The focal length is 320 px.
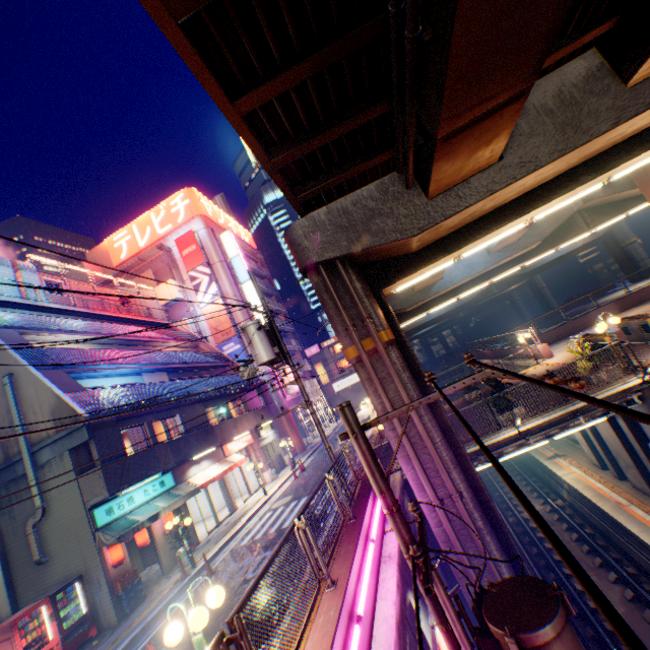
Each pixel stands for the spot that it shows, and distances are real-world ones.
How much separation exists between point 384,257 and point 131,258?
39074 mm

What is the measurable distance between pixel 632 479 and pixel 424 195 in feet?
55.9

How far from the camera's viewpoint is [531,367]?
2023 cm

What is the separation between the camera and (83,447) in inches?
538

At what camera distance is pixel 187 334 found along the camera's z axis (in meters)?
30.8

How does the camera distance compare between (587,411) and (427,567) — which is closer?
(427,567)

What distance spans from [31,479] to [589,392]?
21.5 m

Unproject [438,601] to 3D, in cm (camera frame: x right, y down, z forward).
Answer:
(133, 325, 382)

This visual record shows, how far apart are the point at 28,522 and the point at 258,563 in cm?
933

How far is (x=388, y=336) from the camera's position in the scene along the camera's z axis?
380 inches

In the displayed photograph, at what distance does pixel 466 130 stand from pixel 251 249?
43651mm

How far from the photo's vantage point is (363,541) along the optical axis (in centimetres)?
732

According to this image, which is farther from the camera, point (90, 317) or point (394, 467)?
point (90, 317)

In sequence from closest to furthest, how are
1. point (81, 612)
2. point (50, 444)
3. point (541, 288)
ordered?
point (81, 612) → point (50, 444) → point (541, 288)

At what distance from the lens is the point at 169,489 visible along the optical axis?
16109 mm

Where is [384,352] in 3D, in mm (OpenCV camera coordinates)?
(1704, 801, 9320)

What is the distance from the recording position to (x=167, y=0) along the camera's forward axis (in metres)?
4.05

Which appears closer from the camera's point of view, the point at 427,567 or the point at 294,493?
the point at 427,567

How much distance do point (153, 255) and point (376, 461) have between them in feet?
130

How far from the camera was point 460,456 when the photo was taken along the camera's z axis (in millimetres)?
9648

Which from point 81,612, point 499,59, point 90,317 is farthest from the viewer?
point 90,317

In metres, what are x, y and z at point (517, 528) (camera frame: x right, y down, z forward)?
(10.90, 11.53, 18.41)

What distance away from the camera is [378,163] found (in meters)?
8.89
